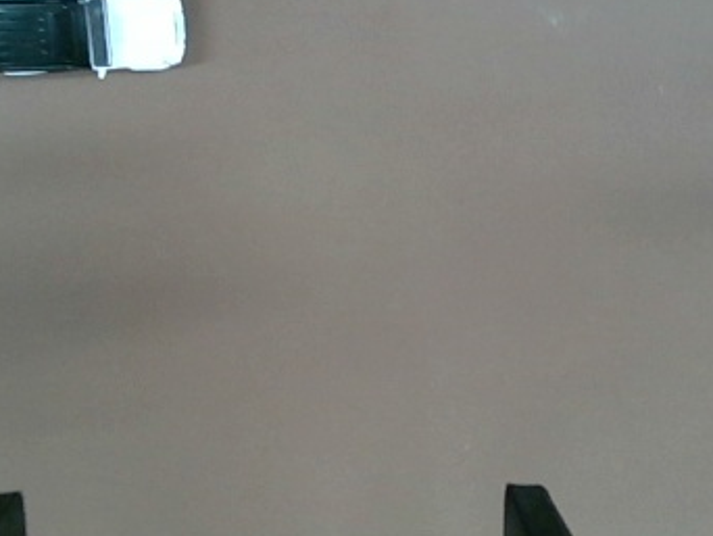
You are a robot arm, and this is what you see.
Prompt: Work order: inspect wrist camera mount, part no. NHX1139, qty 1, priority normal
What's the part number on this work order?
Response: The part number is NHX1139.

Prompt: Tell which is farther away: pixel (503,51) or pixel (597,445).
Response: pixel (597,445)

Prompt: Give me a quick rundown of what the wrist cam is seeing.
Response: Mostly a plain brownish-grey surface with a few faint shadows on it. A toy-looking vehicle with a white front and a dark rear is partly cut off at the top left. Two dark gripper fingertips poke in along the bottom edge.

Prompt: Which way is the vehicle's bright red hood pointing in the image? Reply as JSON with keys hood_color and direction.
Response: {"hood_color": "white, not red", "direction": "right"}

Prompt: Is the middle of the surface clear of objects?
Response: Yes, it's clear.

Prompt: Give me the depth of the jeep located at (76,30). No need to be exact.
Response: 46 centimetres

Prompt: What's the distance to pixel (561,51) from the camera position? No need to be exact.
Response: 53 centimetres

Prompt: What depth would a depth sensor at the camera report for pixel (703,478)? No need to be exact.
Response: 65 centimetres

